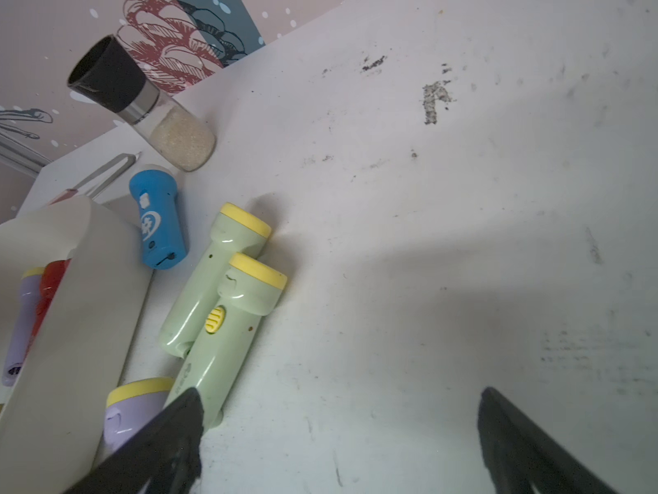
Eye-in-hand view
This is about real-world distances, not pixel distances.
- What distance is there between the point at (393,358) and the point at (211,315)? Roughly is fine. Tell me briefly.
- approx 13 centimetres
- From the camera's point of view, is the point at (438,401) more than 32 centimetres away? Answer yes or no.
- No
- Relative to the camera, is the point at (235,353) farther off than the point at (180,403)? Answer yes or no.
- Yes
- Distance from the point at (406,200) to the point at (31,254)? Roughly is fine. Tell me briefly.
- Roughly 50 centimetres.
